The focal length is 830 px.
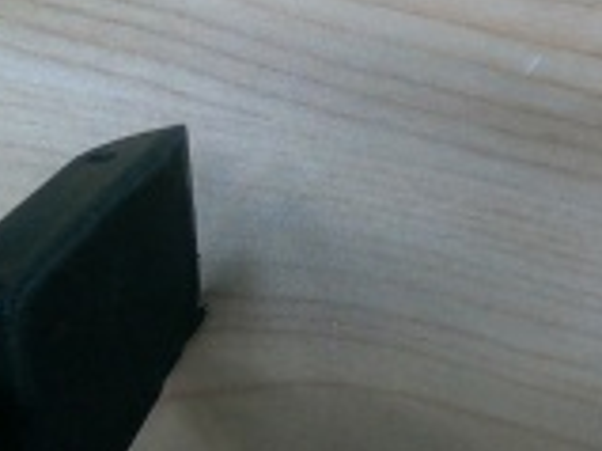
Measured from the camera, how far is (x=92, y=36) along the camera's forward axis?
0.410 feet

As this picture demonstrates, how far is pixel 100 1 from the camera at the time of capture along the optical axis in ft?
0.417

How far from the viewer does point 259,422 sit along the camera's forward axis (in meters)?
0.101

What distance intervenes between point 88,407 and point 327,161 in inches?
1.91

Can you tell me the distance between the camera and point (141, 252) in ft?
0.267

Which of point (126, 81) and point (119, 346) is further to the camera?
point (126, 81)

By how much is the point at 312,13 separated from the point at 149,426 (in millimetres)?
60

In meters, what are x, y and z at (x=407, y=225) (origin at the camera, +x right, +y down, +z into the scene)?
(0.014, 0.000, 0.106)

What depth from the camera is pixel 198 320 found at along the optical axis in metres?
0.106

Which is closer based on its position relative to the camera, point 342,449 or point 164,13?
point 342,449

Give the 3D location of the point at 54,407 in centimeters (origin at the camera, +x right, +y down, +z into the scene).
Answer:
(-1.9, 1.4, 7.0)

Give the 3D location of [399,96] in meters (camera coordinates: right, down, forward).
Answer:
(0.014, -0.018, 0.113)

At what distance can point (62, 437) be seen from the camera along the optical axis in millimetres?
71

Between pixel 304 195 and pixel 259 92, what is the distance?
0.017 meters

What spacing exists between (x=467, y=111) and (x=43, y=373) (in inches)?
2.58

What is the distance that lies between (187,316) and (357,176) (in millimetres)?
28

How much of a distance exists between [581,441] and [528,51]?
0.175 ft

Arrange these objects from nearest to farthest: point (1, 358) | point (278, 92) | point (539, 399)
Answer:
1. point (1, 358)
2. point (539, 399)
3. point (278, 92)

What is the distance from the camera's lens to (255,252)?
10.8 centimetres

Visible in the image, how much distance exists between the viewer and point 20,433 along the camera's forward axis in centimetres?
6.8

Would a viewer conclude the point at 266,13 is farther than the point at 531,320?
Yes

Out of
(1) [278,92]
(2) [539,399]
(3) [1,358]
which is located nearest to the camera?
(3) [1,358]

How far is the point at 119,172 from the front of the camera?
0.081 m
